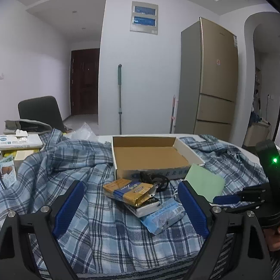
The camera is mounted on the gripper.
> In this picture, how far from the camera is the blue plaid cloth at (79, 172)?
approx. 0.28 m
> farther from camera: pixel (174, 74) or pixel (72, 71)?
pixel (72, 71)
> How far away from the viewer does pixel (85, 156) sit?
approx. 0.33 m
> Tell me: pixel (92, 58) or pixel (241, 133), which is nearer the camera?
pixel (241, 133)
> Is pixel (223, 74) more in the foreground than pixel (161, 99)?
yes
